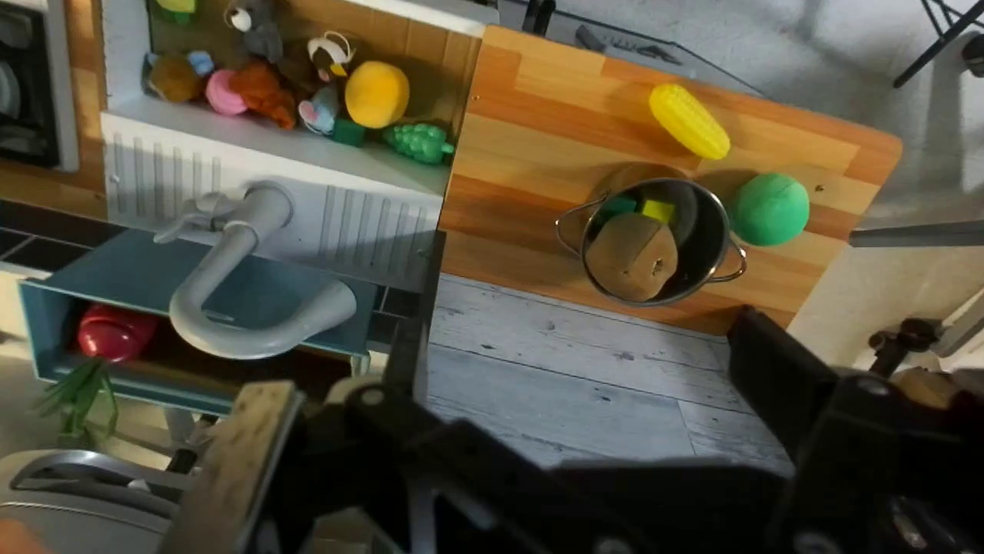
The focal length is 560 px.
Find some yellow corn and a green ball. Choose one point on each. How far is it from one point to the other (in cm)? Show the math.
Yellow corn: pixel (689, 121), depth ~ 47.7 cm
Green ball: pixel (771, 209), depth ~ 49.9 cm
Gap across the image ~ 10.8 cm
Depth gap = 49.9 - 47.7 = 2.2 cm
Straight-line distance = sqrt(gap across the image**2 + depth gap**2) = sqrt(10.8**2 + 2.2**2) = 11.0 cm
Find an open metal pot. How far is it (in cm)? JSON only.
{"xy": [696, 265], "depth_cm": 53.4}
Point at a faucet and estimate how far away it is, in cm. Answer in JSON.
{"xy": [261, 339], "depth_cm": 39.1}
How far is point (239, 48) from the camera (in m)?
0.566
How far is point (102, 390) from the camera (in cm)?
47.7
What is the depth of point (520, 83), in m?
0.501
